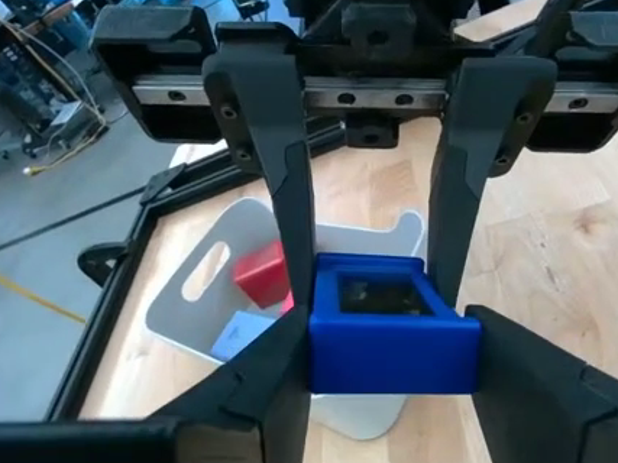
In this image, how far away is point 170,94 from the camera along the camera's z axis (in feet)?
0.57

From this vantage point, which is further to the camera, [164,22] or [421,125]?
[421,125]

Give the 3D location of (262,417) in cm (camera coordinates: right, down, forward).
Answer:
(-0.6, 2.4, 6.1)

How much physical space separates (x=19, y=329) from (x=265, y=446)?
2845mm

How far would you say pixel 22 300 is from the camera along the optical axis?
2686 millimetres

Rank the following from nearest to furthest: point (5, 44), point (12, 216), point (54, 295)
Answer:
point (54, 295), point (12, 216), point (5, 44)

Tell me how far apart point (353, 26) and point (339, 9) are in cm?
1.1

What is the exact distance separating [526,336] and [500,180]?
13.52 inches

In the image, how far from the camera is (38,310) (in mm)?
2517

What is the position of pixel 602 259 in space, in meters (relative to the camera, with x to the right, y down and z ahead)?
(0.200, 0.019, 0.302)

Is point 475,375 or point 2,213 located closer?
point 475,375

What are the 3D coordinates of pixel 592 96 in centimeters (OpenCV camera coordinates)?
(9.6, -4.6, 15.2)

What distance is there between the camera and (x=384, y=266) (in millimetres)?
136

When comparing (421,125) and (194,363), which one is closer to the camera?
(194,363)

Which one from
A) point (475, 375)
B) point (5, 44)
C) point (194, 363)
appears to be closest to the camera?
point (475, 375)

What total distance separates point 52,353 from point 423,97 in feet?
7.90

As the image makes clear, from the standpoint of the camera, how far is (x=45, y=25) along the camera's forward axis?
426.9cm

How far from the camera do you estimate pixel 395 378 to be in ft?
0.31

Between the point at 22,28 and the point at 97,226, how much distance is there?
236.3 centimetres

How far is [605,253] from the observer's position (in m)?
0.30

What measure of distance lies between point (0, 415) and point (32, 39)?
3.39 metres

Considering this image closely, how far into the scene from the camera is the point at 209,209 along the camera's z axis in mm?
596

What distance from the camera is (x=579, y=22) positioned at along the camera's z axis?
0.447 feet
